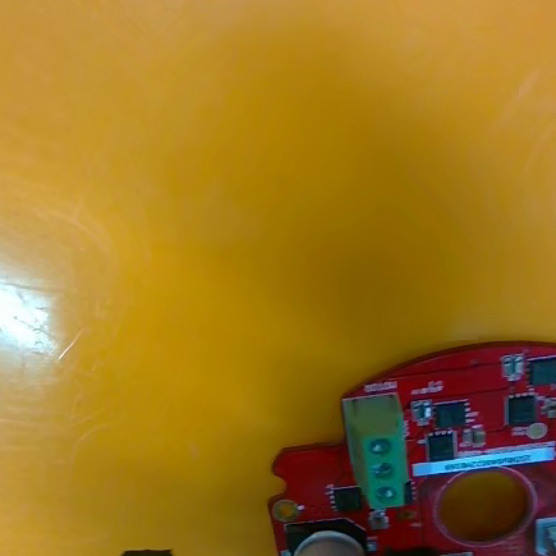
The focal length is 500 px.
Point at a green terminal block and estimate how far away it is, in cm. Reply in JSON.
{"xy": [376, 435], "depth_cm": 8.5}
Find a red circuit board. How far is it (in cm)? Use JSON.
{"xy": [485, 381], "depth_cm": 9.6}
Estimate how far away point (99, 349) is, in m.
0.10
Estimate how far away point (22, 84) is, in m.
0.08
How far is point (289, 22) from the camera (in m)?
0.07
